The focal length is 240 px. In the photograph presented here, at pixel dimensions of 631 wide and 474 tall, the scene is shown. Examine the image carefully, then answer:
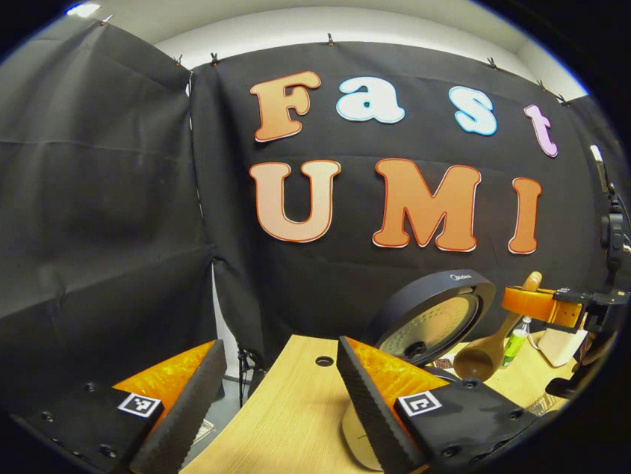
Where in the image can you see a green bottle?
(514,342)

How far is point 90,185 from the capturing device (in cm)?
38.5

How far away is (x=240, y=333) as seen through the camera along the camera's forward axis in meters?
1.020

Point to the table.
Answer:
(284, 432)

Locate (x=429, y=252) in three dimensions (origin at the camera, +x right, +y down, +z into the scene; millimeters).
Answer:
(381, 55, 731)

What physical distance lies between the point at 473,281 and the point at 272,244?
0.735 m

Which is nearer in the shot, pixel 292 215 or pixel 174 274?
pixel 174 274

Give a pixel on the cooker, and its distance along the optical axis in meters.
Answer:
[434, 316], 0.317 meters

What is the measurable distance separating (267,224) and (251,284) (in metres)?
0.336

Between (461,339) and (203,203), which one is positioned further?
(203,203)

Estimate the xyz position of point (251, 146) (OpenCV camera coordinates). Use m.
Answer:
(-0.234, -0.393, 0.827)

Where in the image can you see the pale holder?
(561,345)

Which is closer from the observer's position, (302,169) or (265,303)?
(302,169)

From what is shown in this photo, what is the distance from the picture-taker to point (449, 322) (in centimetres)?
34.3

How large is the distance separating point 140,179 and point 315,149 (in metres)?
0.585

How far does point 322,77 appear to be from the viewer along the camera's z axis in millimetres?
714

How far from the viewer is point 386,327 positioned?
0.911 feet

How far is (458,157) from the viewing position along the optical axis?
666mm

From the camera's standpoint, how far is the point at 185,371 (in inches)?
3.50

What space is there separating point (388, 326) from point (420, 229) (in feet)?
1.748

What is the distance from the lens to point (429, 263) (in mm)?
738
